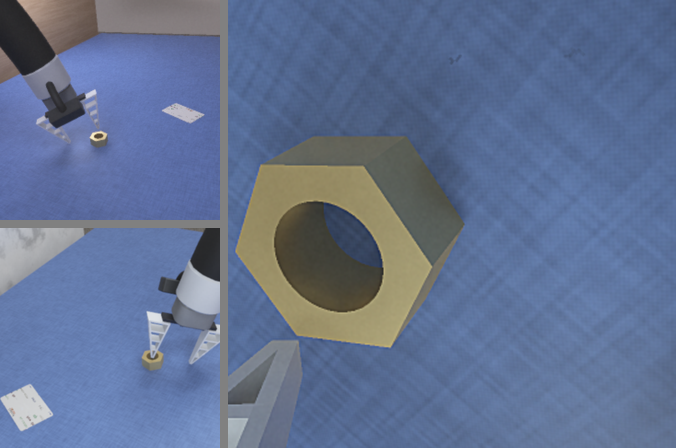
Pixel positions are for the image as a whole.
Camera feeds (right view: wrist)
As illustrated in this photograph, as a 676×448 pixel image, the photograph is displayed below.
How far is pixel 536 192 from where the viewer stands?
0.10 metres

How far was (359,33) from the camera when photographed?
104 millimetres

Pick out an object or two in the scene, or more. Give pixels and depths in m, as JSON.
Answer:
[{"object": "nut", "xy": [314, 257], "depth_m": 0.116}]

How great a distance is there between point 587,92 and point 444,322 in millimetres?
51

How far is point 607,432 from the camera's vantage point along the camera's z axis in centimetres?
11.9

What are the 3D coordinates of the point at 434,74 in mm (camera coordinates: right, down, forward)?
(-3, -24, 102)

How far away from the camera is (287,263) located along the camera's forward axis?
0.357 ft

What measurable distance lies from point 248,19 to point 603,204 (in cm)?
6.9

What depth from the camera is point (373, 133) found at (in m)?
0.11

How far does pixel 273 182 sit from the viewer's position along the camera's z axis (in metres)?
0.10

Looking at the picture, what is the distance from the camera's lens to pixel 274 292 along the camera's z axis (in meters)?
0.11

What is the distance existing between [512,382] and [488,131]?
5.0 centimetres

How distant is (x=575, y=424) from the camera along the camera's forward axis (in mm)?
121

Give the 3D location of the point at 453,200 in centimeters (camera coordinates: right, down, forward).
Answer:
(0.0, -0.4, 11.1)

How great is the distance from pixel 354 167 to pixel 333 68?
23 millimetres
